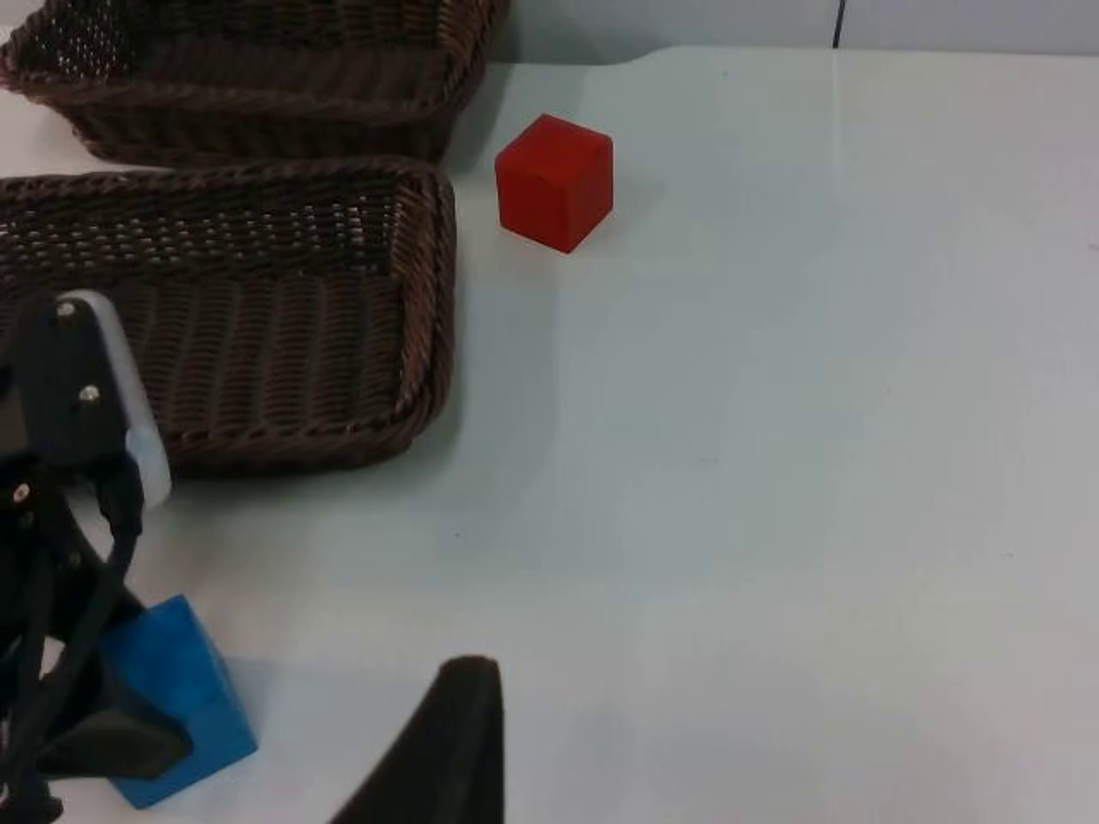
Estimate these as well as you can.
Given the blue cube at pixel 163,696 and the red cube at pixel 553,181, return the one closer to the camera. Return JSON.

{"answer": "blue cube"}

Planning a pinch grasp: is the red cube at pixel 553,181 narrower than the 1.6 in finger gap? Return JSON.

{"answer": false}

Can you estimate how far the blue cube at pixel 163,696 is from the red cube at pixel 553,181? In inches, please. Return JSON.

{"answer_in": 12.8}

